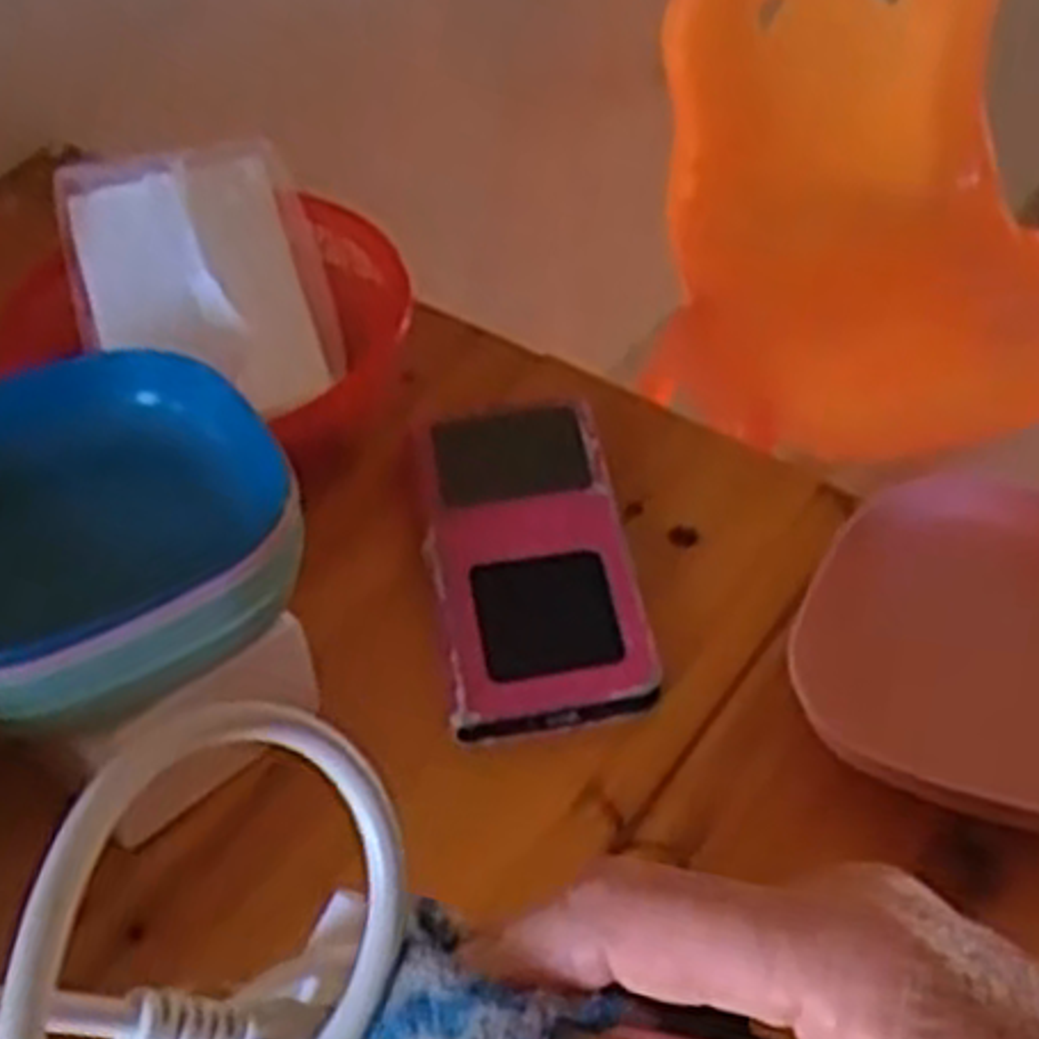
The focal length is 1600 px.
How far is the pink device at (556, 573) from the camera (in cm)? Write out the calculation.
Endpoints: (515, 405), (567, 729)
True size ~ 12.9 cm
Apparent size = sqrt((567 - 515)**2 + (729 - 405)**2) = 328 px
Depth = focal length * true size / apparent size = 1600 * 12.9 / 328 = 62.9 cm
